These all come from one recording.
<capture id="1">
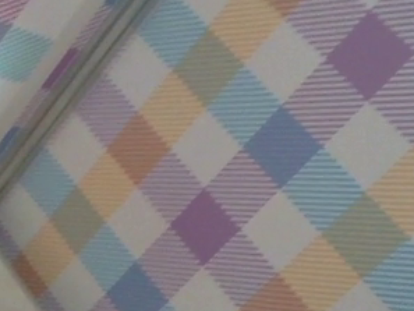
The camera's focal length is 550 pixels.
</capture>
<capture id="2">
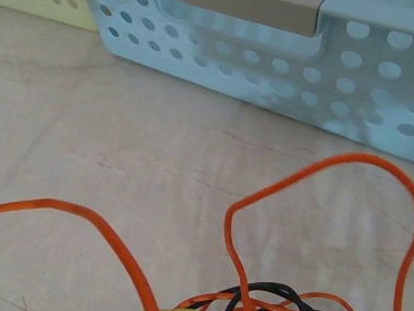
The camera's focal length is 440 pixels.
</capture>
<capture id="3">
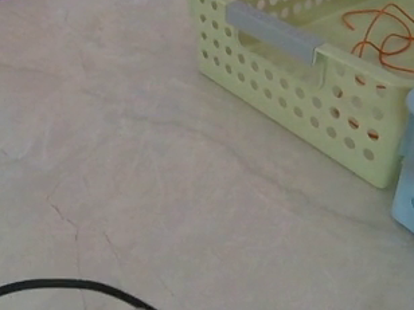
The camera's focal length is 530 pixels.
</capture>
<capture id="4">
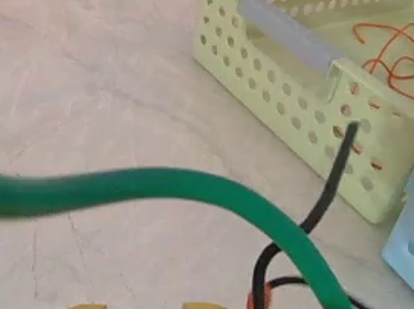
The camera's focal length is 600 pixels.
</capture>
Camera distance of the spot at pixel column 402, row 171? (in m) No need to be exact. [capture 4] 0.32 m
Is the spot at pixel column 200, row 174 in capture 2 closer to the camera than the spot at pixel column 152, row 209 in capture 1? yes
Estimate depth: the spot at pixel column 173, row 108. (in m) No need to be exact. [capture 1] 0.89 m
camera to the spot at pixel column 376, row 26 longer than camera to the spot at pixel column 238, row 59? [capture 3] yes
